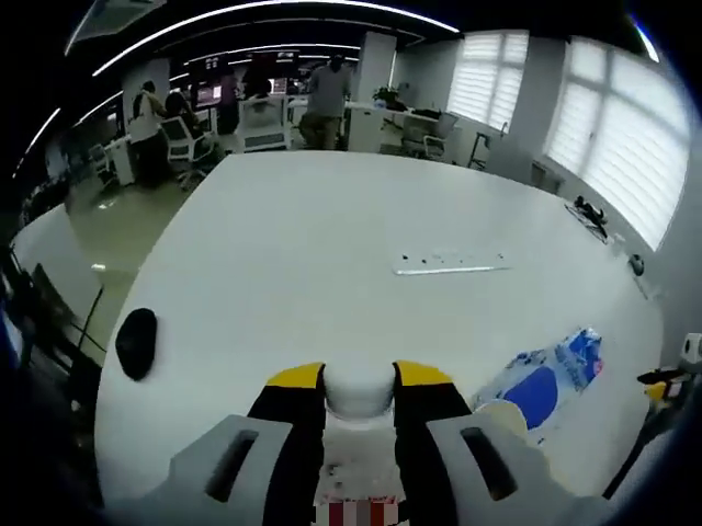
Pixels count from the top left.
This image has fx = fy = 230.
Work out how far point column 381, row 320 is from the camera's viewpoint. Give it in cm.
approx. 28.9 cm

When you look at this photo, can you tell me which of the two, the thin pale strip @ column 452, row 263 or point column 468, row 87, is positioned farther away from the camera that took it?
point column 468, row 87

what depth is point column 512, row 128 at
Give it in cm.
approx. 221.8 cm

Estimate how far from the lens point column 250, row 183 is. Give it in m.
approx. 0.524 m

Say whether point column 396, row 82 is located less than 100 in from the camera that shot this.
no

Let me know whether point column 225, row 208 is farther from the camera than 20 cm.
yes

